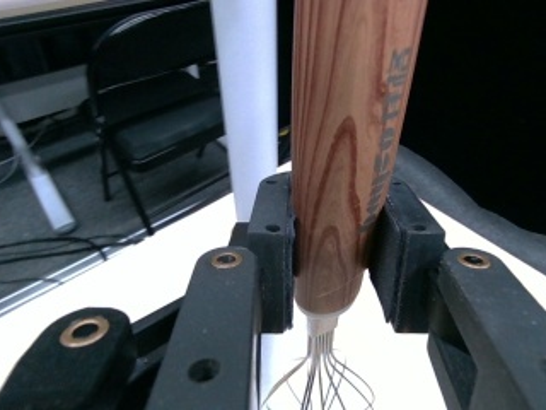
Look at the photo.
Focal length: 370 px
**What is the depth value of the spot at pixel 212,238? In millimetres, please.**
Roughly 536 mm from the viewpoint.

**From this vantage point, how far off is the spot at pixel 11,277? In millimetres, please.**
It's 1262 mm away.

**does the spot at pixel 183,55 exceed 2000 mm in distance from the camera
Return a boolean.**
false

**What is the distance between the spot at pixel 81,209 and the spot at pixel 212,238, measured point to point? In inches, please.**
About 45.3 in.

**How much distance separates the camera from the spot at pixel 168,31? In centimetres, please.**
Estimated at 94.1 cm.

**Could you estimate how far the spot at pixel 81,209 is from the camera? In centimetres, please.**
148.6 cm from the camera.

